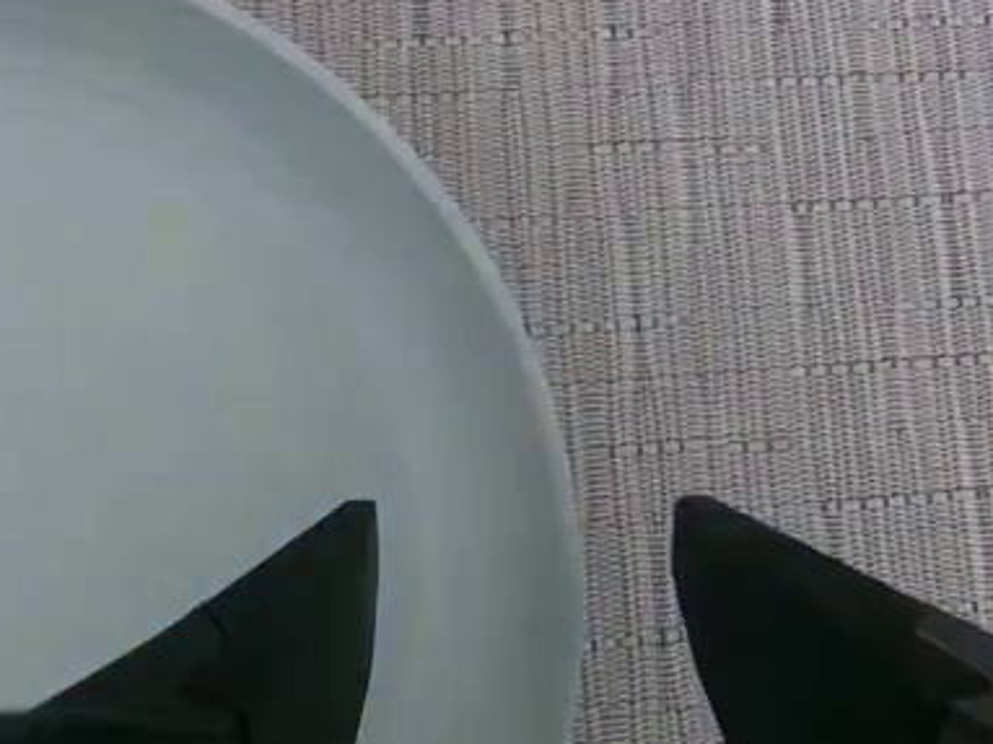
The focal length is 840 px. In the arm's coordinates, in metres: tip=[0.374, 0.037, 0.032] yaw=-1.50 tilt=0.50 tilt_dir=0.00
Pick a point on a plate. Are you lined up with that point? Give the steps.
Plate: pixel (60, 309)
Going straight down, the gripper lands at: (507, 521)
Error right in the image ≈ -0.075 m
Error up in the image ≈ 0.035 m
Image right, in the arm's axes = (cos(yaw), sin(yaw)) = (cos(-1.50), sin(-1.50)) = (0.071, -0.997)
Image up, in the arm's axes = (-sin(yaw), cos(yaw)) = (0.997, 0.071)
Move = error right · image right + error up · image up = -0.075 · (0.071, -0.997) + 0.035 · (0.997, 0.071) = (0.030, 0.077) m
Goal = tip + move = (0.374, 0.037) + (0.030, 0.077) = (0.404, 0.114) m
Distance to move = √(0.030² + 0.077²) = 0.083 m
Lined up (within 0.02 m)? 0.083 ≥ 0.02, so no
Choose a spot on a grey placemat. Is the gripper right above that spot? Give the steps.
Grey placemat: pixel (768, 117)
Going straight down, the gripper lands at: (507, 521)
Error right in the image ≈ 0.051 m
Error up in the image ≈ 0.075 m
Image right, in the arm's axes = (cos(yaw), sin(yaw)) = (cos(-1.50), sin(-1.50)) = (0.071, -0.997)
Image up, in the arm's axes = (-sin(yaw), cos(yaw)) = (0.997, 0.071)
Move = error right · image right + error up · image up = 0.051 · (0.071, -0.997) + 0.075 · (0.997, 0.071) = (0.078, -0.046) m
Goal = tip + move = (0.374, 0.037) + (0.078, -0.046) = (0.452, -0.009) m
Distance to move = √(0.078² + (-0.046)²) = 0.091 m
Lined up (within 0.02 m)? 0.091 ≥ 0.02, so no
